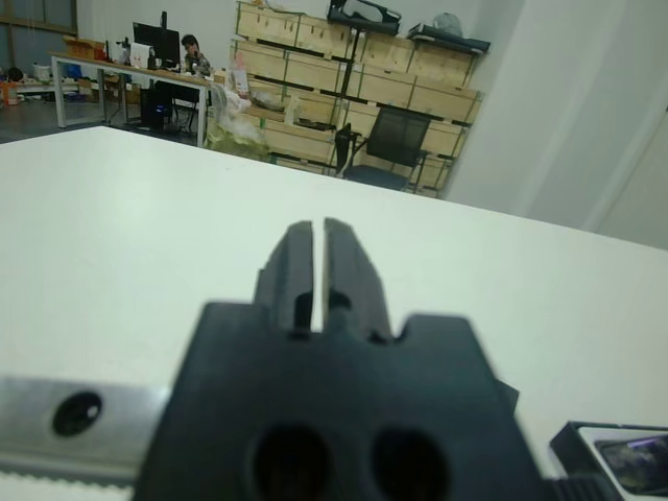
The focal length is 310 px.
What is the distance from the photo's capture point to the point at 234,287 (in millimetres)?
252

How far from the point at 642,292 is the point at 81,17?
218.22 inches

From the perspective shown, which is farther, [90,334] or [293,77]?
[293,77]

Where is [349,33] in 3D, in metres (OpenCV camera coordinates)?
(0.294, -1.918, 2.704)

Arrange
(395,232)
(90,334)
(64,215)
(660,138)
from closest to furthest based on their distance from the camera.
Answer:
1. (90,334)
2. (64,215)
3. (395,232)
4. (660,138)

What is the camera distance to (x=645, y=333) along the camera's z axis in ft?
1.09

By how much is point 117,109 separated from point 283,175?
4.26 m

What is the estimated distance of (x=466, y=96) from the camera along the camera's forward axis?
2.56 metres

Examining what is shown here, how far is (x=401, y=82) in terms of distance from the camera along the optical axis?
2.64 m

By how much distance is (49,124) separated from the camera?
118.96 inches

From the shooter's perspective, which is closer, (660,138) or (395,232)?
(395,232)

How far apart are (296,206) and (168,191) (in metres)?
0.17

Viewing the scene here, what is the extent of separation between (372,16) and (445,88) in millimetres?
943

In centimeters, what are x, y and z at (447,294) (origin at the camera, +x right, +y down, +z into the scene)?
(13.5, 4.4, 31.6)

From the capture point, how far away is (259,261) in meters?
0.30

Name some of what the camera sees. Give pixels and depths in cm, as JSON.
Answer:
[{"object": "person", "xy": [192, 52], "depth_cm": 337.5}]

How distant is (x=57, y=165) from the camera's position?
1.332 feet

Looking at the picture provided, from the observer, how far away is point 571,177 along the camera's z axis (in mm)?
2305
